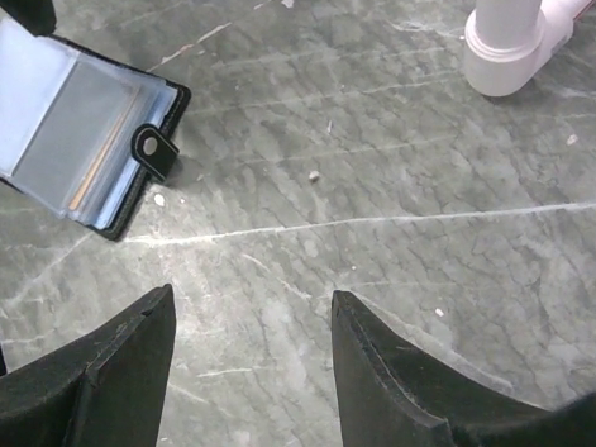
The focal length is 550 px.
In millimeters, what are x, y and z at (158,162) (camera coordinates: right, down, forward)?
(-79, -34, 307)

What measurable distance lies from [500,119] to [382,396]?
0.798ft

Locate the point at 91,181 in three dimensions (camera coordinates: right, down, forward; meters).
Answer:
(-0.123, -0.025, 0.321)

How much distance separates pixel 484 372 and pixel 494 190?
90 mm

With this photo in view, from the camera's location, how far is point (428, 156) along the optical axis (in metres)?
0.29

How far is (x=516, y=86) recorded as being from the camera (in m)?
0.27

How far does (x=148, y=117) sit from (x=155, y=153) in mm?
40

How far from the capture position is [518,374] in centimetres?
26.2

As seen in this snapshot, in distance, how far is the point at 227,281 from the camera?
30.6cm

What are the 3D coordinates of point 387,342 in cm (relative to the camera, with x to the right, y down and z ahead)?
(1.7, 2.2, 10.4)

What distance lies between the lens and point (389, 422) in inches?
2.92

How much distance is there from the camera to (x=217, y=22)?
344 millimetres

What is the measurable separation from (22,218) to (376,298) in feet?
0.77

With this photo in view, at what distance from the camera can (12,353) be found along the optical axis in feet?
1.08

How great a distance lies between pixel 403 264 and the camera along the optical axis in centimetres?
28.6

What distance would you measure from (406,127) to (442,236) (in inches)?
2.46

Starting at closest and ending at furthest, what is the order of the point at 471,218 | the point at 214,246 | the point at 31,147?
the point at 471,218
the point at 214,246
the point at 31,147

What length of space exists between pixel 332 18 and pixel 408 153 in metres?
0.10

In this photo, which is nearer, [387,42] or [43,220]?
[387,42]

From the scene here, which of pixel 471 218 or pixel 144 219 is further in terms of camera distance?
pixel 144 219

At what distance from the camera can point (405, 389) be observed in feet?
0.27

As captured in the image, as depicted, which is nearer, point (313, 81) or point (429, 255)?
point (429, 255)

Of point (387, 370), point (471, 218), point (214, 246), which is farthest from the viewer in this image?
point (214, 246)
